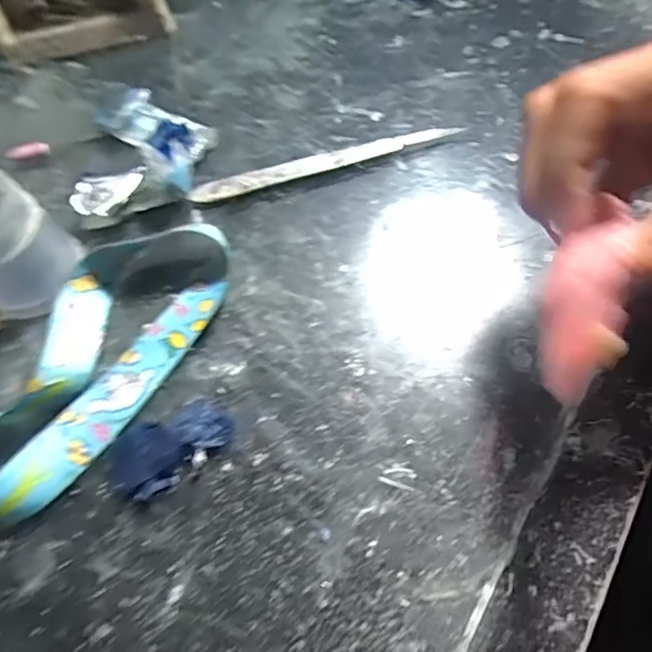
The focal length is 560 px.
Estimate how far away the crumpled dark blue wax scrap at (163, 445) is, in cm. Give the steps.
Edge pixels: (110, 487), (218, 405)
Physical span ~ 5.1 cm
Span in the image = sqrt((218 - 110)**2 + (487 - 405)**2) = 136 px
Distance from the camera = focal length * physical span / span in the image = 560 * 5.1 / 136 = 21.0 cm
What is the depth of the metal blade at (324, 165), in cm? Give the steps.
Edge pixels: (188, 198), (459, 127)
Physical span ~ 13.3 cm
Span in the image = sqrt((459 - 188)**2 + (198 - 127)**2) = 280 px
Distance from the camera = focal length * physical span / span in the image = 560 * 13.3 / 280 = 26.6 cm
